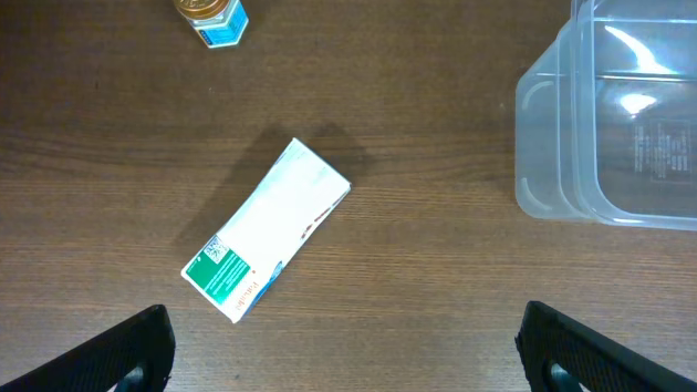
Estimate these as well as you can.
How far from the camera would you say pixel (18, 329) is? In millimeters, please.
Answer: That's 262 mm.
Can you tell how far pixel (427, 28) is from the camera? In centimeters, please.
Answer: Close to 28.7 cm.
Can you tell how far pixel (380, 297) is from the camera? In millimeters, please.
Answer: 261 mm or so.
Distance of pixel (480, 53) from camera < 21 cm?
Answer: no
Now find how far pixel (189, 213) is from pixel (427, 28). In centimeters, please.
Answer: Straight line: 23.6 cm.
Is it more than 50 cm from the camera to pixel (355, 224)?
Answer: no
